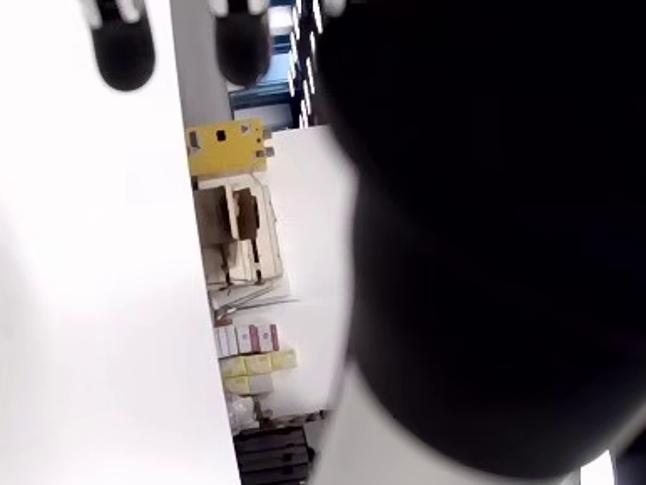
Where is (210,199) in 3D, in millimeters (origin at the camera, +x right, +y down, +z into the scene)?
(-671, -257, 4150)

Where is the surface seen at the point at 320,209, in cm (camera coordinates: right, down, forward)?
(-1.6, -20.0, 430.8)

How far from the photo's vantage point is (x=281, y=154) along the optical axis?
4385mm

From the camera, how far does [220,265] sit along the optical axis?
4.180 m

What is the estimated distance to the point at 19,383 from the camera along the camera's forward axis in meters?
0.147

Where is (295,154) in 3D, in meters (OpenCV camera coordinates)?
(-0.173, -0.550, 4.379)

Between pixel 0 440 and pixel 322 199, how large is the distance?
13.773 ft

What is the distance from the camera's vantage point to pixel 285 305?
422.3 centimetres

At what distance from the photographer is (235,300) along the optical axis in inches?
166.55

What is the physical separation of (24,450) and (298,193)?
4.208 meters

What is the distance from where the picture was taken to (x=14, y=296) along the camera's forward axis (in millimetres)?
152

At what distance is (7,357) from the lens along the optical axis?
14.2 centimetres

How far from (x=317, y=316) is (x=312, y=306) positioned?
6.7 centimetres

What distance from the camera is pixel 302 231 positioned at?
4291 millimetres

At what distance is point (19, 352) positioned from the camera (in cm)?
15.0
